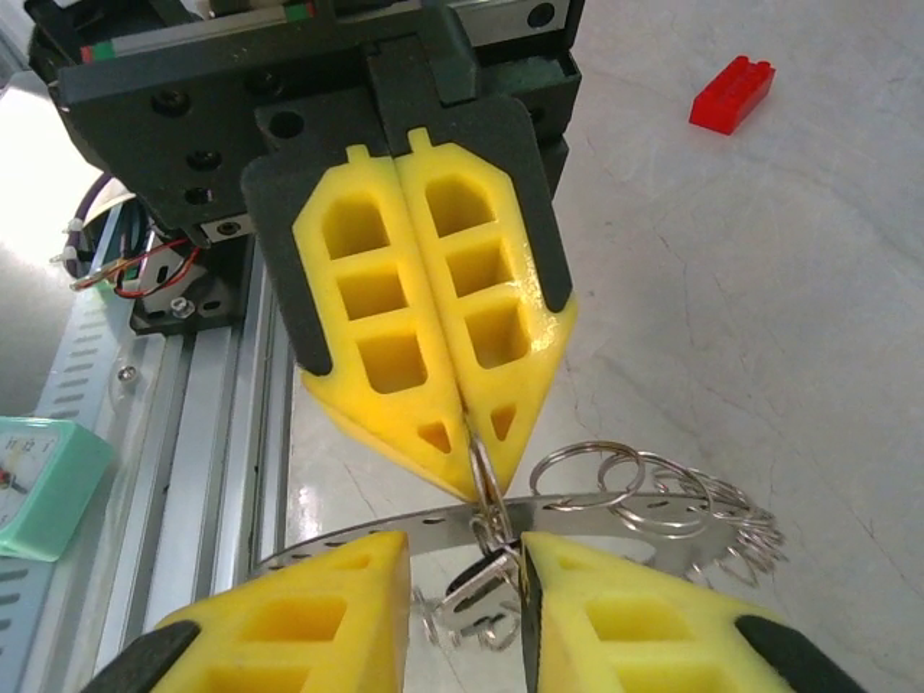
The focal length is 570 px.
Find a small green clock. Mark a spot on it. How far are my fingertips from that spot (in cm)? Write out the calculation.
Where the fingertips would meet: pixel (464, 562), depth ~ 9.3 cm
Small green clock: pixel (52, 461), depth ~ 26.1 cm
Forward = object depth - fingertip depth = 26.1 - 9.3 = 16.8 cm
Right of the fingertips ~ -18.9 cm
Down from the fingertips ~ 1.7 cm
Total distance = sqrt(forward**2 + right**2 + down**2) = sqrt(16.8**2 + (-18.9)**2 + 1.7**2) = 25.3 cm
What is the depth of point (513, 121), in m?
0.102
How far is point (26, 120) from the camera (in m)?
0.517
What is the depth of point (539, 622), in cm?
7.3
